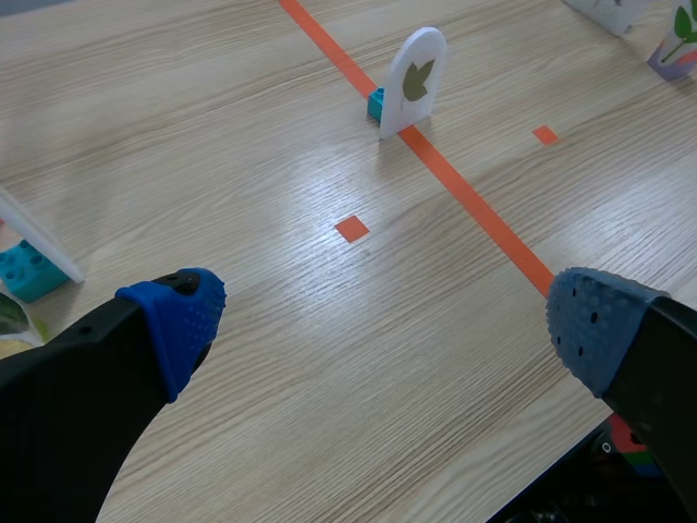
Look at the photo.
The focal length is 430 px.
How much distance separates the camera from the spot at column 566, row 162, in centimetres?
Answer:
38.6 centimetres
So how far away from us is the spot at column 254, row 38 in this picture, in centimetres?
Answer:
43.5 centimetres
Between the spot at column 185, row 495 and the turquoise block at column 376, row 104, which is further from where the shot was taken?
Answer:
The turquoise block at column 376, row 104
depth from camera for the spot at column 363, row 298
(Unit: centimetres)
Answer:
30.7 centimetres
